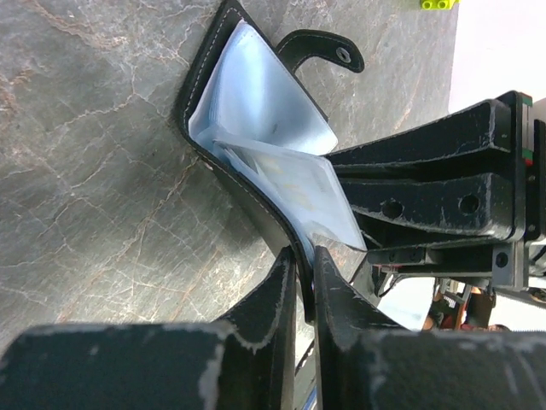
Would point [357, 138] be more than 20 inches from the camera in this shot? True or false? false
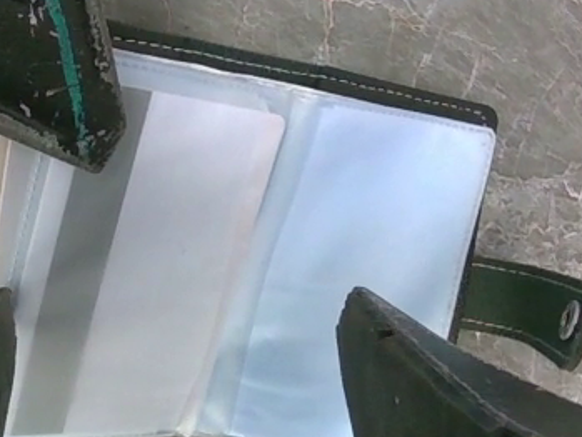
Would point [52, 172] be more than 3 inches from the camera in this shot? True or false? true
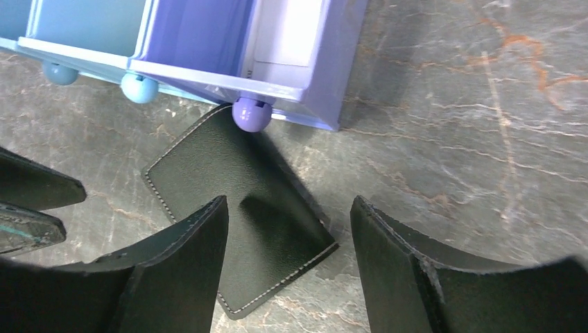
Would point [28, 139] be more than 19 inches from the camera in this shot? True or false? false
